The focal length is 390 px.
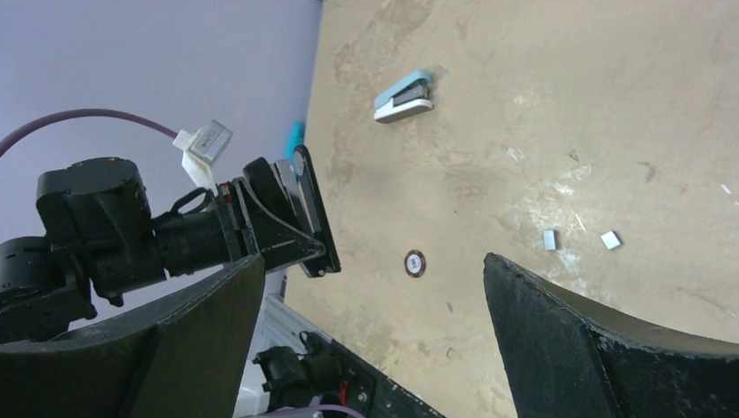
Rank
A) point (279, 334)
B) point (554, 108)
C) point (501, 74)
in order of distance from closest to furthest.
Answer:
point (554, 108)
point (501, 74)
point (279, 334)

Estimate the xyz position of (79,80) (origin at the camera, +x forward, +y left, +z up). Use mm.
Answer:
(631, 472, 209)

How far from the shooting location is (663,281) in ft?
1.080

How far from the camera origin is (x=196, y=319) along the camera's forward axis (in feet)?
0.308

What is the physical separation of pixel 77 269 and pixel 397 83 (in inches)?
17.50

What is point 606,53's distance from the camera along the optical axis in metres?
0.379

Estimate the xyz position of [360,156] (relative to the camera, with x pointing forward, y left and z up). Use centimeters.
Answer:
(67.0, 1.5, 9.1)

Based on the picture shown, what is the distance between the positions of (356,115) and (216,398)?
0.625m

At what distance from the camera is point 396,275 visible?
58.3cm

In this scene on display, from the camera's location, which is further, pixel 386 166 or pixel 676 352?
pixel 386 166

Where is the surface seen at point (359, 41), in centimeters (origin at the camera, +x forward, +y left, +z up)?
(69.8, 1.8, 30.1)

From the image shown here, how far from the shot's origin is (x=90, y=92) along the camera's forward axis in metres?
0.642

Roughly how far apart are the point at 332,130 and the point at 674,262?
57.3 cm

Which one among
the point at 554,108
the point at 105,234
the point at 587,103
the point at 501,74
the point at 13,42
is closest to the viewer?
the point at 105,234

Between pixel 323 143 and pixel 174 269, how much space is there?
0.456 meters

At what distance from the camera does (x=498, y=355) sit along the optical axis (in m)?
0.445

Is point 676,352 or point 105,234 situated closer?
point 676,352

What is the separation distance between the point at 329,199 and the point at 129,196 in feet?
1.459

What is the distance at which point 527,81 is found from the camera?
441 mm

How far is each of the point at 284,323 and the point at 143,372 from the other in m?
0.796

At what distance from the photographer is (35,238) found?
332 millimetres

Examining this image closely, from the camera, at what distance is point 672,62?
33.7 cm

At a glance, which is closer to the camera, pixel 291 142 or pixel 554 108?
pixel 554 108
